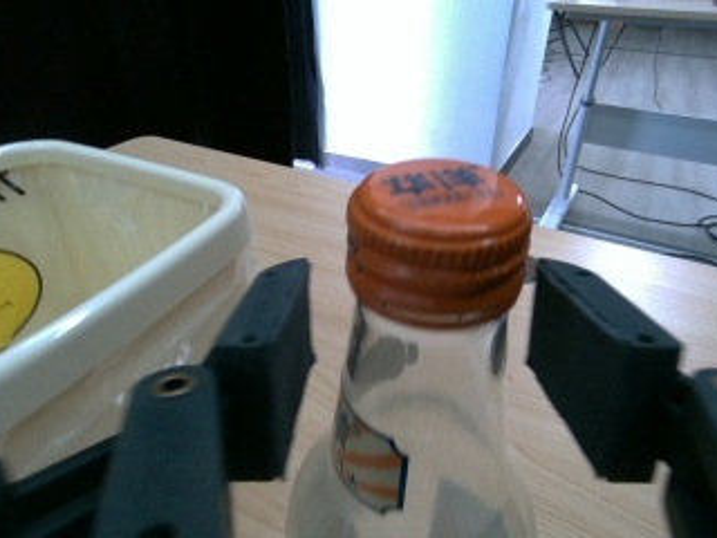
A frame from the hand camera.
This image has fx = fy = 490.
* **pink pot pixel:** no pink pot visible
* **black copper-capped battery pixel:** not visible
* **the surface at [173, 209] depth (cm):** 23.0
